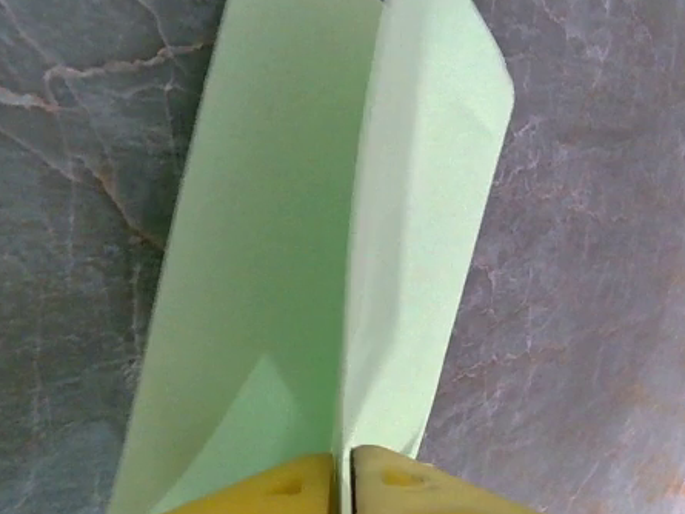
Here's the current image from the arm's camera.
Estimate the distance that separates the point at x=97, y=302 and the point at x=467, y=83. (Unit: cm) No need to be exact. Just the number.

10

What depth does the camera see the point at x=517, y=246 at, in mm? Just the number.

198

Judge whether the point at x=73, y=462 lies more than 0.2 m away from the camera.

No.

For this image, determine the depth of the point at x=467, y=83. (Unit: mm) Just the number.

150

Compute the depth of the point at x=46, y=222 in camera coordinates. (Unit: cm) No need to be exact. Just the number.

9

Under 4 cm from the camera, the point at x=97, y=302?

No.

